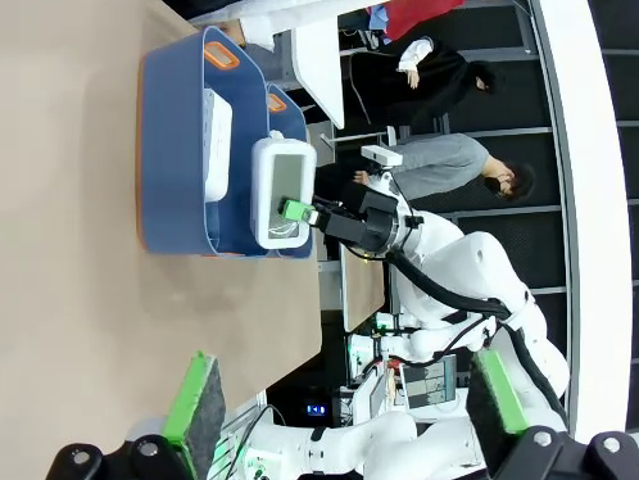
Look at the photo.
Between point (249, 300) and point (601, 256), the one closer to the camera is point (249, 300).
The depth of point (239, 191) is 677 millimetres.
Looking through the camera, point (31, 111) is about 350 millimetres away.
